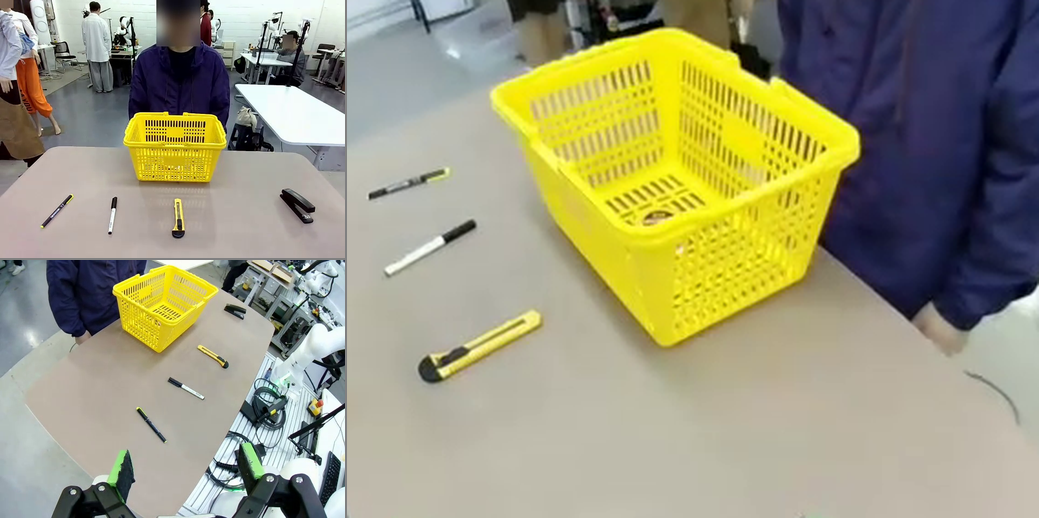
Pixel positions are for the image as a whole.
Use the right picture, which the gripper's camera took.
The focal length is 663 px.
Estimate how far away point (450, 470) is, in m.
0.619
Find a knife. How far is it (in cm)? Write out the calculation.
Location: (479, 345)
Opposite edges: (420, 375), (540, 315)
Apparent span = √((540 − 420)² + (375 − 315)²) = 134 px
Physical span ≈ 14.8 cm
Distance = focal length × physical span ÷ apparent span = 663 × 14.8 ÷ 134 = 73.2 cm
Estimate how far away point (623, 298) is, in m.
0.696
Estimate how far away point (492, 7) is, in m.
3.671
